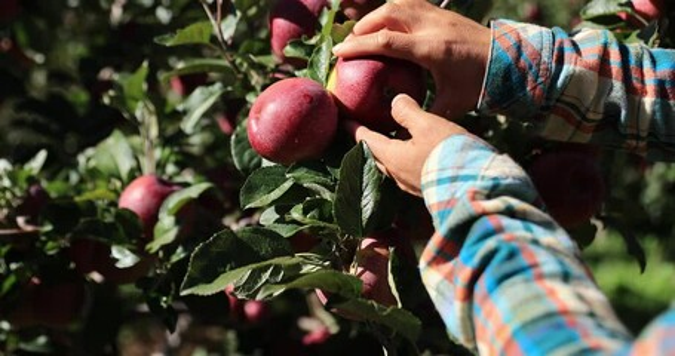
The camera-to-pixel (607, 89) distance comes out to 1.25 m.
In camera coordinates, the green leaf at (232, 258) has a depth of 1.16 m.
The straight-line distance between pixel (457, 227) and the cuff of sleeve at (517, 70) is 0.25 m.
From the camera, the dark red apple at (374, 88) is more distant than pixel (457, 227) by 0.16 m.
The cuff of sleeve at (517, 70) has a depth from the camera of 1.22 m.
